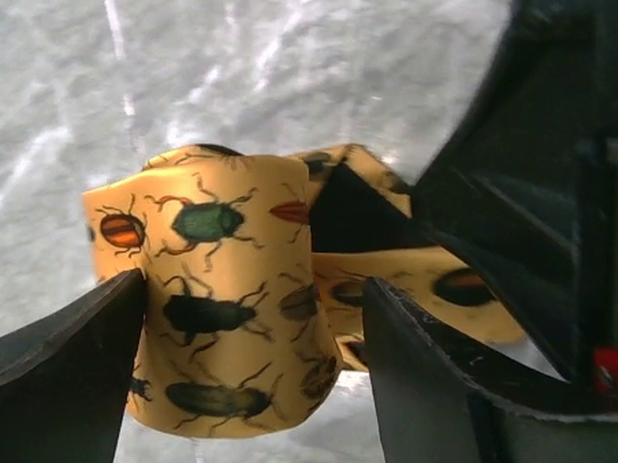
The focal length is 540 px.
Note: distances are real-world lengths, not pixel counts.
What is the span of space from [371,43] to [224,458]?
17.1 cm

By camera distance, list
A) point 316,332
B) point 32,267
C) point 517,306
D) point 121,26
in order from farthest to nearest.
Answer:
point 32,267, point 121,26, point 316,332, point 517,306

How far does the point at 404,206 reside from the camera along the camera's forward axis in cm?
18.3

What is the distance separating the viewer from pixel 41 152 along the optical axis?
23.6 cm

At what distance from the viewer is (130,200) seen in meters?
0.139

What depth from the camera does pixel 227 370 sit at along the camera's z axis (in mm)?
128

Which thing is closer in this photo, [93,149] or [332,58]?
[332,58]

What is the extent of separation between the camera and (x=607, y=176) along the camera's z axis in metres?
0.065

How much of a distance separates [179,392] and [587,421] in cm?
10.7

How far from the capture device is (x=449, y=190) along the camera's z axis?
0.137 meters

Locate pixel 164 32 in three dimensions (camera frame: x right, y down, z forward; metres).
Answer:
(-0.059, -0.081, 0.212)

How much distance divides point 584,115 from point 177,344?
0.331ft

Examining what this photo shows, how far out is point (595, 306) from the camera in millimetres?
72

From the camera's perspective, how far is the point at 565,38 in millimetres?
84

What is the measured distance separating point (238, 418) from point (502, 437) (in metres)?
0.081

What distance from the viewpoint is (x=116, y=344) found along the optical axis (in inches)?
4.77

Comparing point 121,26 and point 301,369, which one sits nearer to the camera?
point 301,369

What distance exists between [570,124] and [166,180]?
0.087 meters

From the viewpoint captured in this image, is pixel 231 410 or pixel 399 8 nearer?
pixel 231 410

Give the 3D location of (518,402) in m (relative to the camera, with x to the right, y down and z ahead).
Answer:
(0.026, 0.021, 0.069)

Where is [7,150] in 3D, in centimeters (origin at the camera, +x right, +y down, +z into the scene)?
(-14.3, -3.8, 24.3)

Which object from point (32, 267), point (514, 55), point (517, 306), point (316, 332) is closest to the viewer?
point (514, 55)
